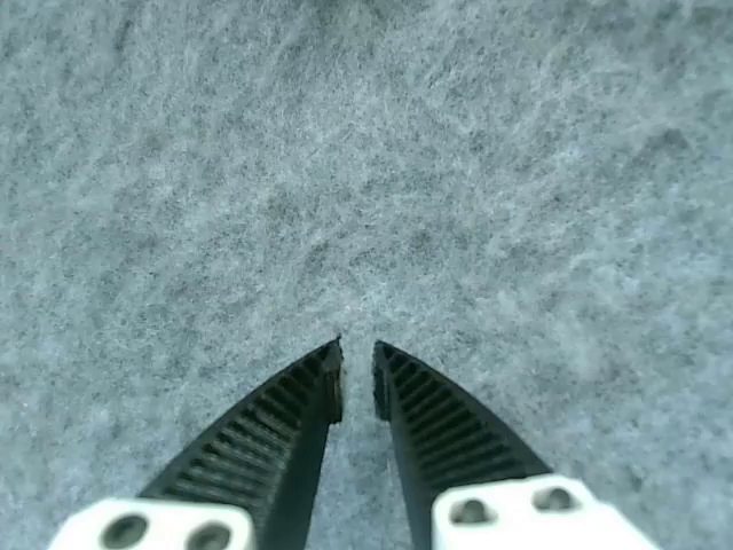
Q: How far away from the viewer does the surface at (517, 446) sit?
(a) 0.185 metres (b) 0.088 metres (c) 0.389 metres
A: (b) 0.088 metres
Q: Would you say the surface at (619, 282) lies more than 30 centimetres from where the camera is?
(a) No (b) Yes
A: (a) No
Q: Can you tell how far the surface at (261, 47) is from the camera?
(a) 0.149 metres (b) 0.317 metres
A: (a) 0.149 metres
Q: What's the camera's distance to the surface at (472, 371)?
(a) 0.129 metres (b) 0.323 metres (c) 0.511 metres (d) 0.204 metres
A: (a) 0.129 metres
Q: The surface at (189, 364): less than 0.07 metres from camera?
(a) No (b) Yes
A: (a) No
